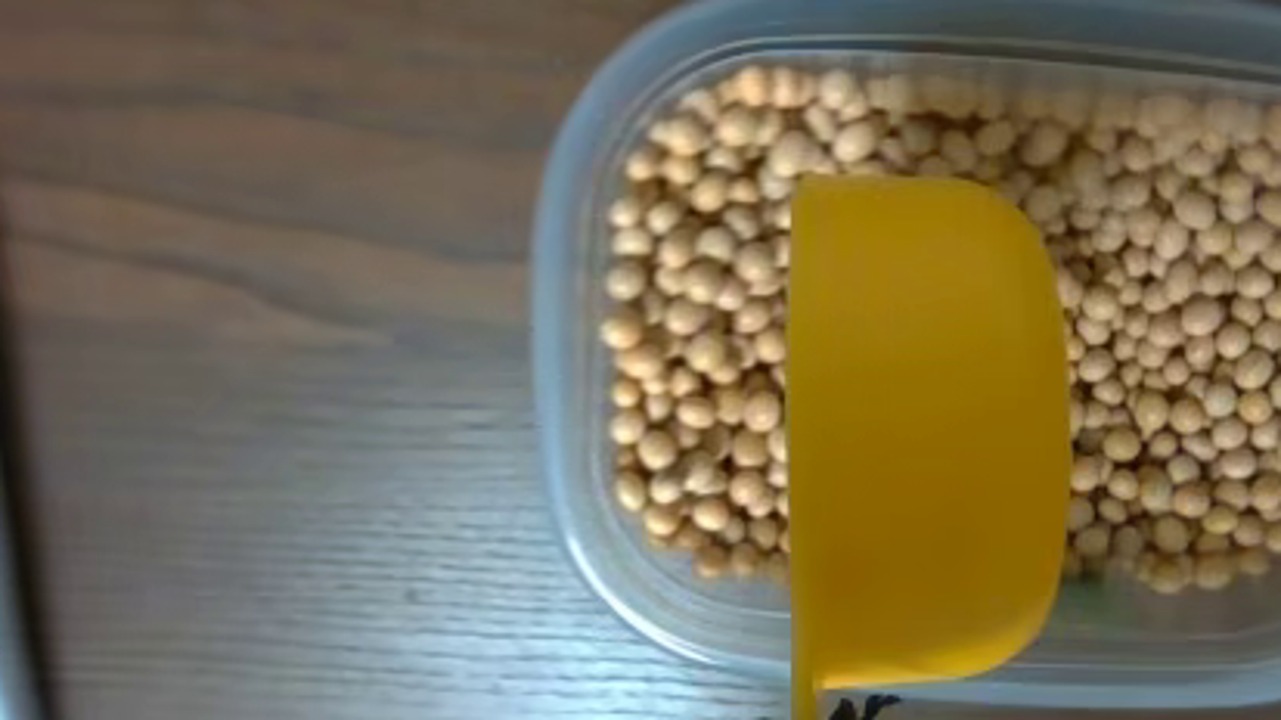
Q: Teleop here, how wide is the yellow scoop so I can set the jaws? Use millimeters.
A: ~29 mm
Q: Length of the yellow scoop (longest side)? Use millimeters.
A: ~53 mm
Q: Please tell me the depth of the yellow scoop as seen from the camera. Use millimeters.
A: ~101 mm
